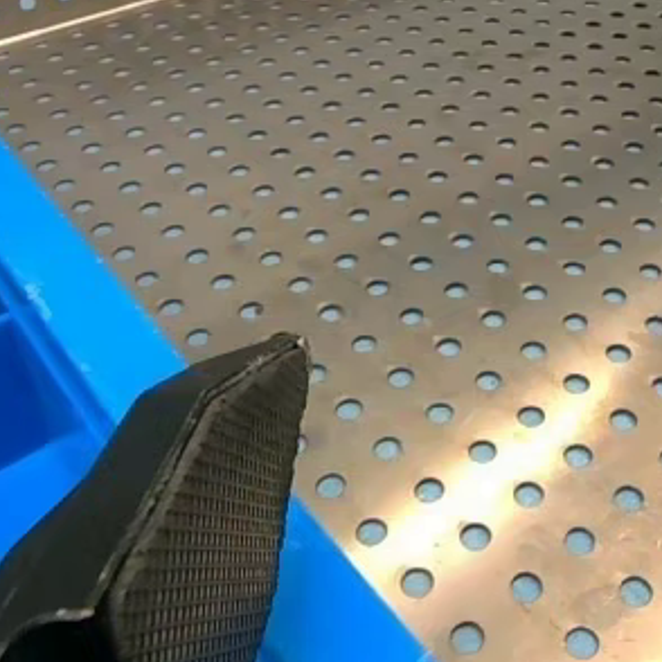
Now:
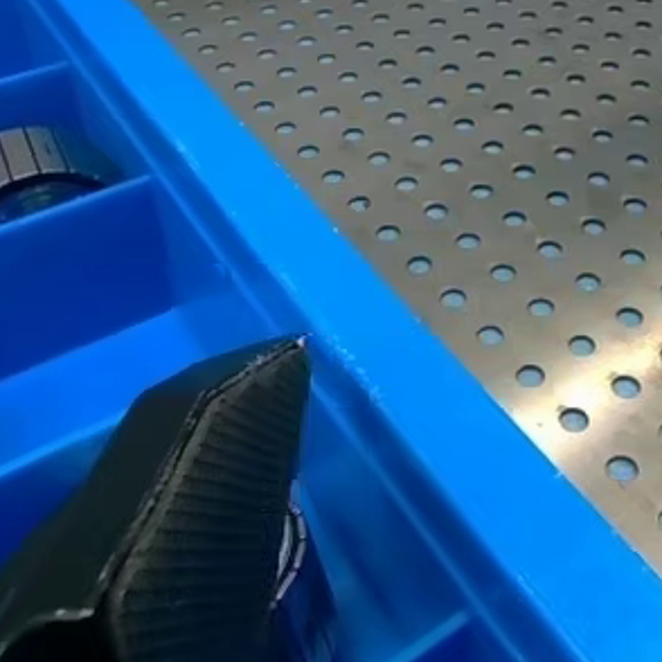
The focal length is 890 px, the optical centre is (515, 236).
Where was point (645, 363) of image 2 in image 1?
[548, 466]
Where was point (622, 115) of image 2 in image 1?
[521, 195]
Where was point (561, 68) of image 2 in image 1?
[458, 148]
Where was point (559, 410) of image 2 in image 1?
[460, 527]
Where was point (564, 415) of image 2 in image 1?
[465, 532]
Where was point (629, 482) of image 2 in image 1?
[531, 601]
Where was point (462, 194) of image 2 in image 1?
[358, 292]
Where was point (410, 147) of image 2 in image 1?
[304, 243]
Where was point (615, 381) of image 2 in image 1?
[518, 489]
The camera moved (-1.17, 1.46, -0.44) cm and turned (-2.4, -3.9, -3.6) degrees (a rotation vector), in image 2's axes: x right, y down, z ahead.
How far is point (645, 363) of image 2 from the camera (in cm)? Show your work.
In image 1: (548, 466)
Lens distortion: small
With the camera's turn undone = (548, 466) rotated by (2.4, 3.9, 3.6) degrees = (595, 431)
Parallax in y = 431 - 363 = 68 px
Pixels from centre = 431 - 236 = 195 px
Depth = (focal length * move down - pixels from centre * move ahead) / parallax = (890 * 1.46 - 195 * (-0.44)) / 68 = (1299.4 - (-85.8)) / 68 = 1385.2 / 68 = 20.4 cm
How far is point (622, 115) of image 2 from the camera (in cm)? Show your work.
In image 1: (521, 195)
Lens distortion: small
With the camera's turn undone = (521, 195) rotated by (2.4, 3.9, 3.6) degrees = (586, 160)
Parallax in y = 160 - 115 = 45 px
Pixels from centre = 160 - 236 = -76 px
Depth = (focal length * move down - pixels from centre * move ahead) / parallax = (890 * 1.46 - (-76) * (-0.44)) / 45 = (1299.4 - 33.44) / 45 = 1265.96 / 45 = 28.1 cm
